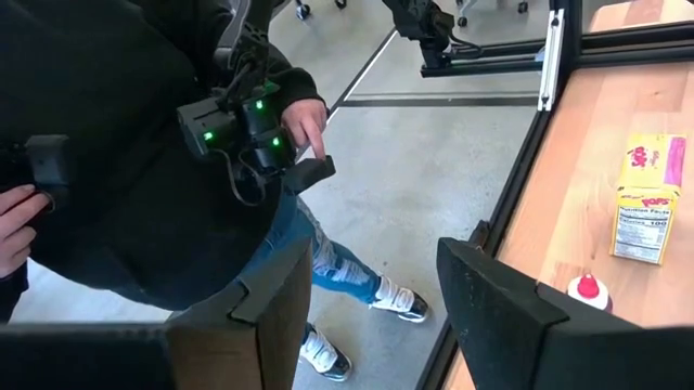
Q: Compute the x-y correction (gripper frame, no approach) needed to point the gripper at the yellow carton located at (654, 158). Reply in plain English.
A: Aligning the claw with the yellow carton located at (654, 158) in the tool frame takes 25.9 centimetres to the right and 2.4 centimetres down.
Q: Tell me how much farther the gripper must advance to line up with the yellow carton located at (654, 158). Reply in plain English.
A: The forward offset of the yellow carton located at (654, 158) from the gripper's fingertips along the gripper's pointing direction is 20.1 centimetres.
